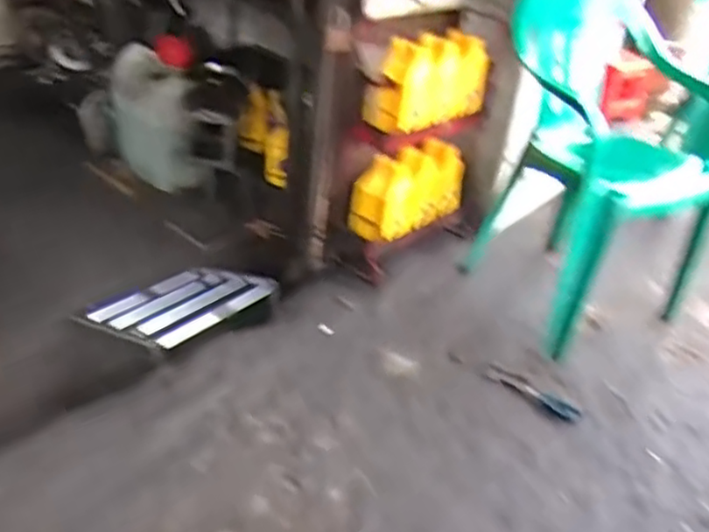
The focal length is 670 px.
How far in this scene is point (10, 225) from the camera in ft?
6.068

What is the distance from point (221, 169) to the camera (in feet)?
7.248

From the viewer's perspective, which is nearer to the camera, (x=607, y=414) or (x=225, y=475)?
(x=225, y=475)

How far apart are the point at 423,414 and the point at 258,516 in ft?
1.386

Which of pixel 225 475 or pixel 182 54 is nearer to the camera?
pixel 225 475

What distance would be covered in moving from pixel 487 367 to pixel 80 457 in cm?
87.1

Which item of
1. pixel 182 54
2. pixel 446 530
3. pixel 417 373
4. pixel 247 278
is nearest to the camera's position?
pixel 446 530

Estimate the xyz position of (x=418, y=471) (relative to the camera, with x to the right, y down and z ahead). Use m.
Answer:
(0.121, 0.387, 1.265)

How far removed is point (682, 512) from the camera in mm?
1267

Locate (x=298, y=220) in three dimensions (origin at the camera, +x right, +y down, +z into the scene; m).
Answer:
(-0.185, -0.153, 2.232)

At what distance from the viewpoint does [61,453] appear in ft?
3.786

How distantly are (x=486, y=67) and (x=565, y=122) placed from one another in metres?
0.255

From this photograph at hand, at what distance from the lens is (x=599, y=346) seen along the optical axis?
1.596m

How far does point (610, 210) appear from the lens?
1420 mm

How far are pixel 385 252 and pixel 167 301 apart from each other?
2.063ft

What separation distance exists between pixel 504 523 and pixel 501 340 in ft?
2.242

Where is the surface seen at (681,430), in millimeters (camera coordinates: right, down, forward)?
(691, 349, 1418)

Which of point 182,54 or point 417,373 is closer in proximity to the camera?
point 417,373

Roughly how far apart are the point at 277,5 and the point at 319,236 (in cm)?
76.6

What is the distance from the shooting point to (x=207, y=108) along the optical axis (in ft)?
6.729

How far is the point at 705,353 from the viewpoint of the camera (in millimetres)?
1701

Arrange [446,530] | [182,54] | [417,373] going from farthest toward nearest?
[182,54] > [417,373] > [446,530]

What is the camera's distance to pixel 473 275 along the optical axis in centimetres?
187.9
